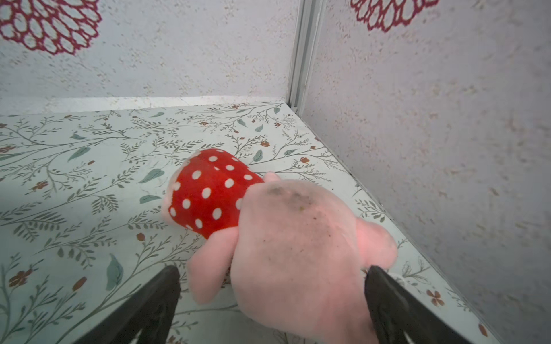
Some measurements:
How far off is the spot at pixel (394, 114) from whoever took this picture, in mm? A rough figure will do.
296 millimetres.
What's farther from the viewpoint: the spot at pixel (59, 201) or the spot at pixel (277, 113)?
The spot at pixel (277, 113).
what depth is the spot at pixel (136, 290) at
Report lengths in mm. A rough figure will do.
162 millimetres.
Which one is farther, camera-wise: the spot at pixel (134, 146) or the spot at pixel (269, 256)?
The spot at pixel (134, 146).
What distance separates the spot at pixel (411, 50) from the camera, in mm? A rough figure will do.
261 millimetres.
